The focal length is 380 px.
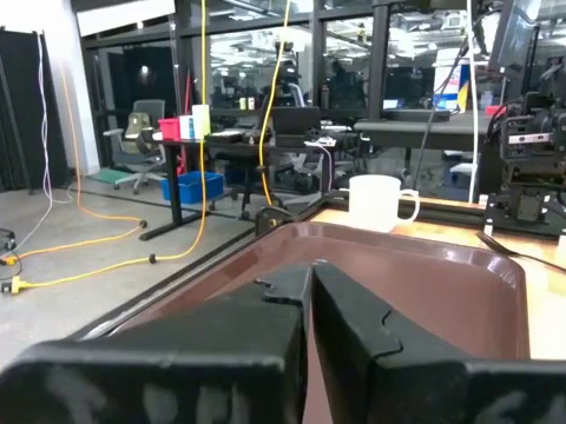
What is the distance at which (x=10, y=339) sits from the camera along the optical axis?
5.488 feet

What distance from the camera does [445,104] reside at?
1.402 m

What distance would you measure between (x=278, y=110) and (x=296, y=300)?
2.197m

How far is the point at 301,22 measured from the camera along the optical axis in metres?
3.505

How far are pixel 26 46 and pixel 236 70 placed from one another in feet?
7.154

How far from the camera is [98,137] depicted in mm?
4697

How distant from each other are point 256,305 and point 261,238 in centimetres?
53.8

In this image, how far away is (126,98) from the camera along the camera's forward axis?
14.685 feet

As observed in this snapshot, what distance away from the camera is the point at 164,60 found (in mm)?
4219

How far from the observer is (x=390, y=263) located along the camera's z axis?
22.19 inches

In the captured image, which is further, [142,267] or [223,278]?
[142,267]

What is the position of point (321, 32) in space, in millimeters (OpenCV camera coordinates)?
(339, -1612, 3452)

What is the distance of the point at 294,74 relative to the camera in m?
3.607

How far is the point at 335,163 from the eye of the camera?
7.936 ft

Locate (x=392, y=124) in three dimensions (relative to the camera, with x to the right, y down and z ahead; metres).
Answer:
(0.316, -0.255, 1.130)

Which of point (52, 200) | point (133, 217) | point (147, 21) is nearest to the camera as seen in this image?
point (133, 217)

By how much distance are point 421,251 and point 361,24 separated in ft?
10.805

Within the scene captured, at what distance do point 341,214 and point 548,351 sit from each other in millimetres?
451

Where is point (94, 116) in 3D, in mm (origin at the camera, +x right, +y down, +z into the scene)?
(-2356, -1203, 4664)

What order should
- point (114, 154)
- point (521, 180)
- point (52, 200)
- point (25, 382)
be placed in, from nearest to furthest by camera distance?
point (25, 382), point (521, 180), point (52, 200), point (114, 154)

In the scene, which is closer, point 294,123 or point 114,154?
point 294,123

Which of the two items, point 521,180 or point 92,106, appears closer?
point 521,180

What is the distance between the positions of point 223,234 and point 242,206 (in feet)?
1.817
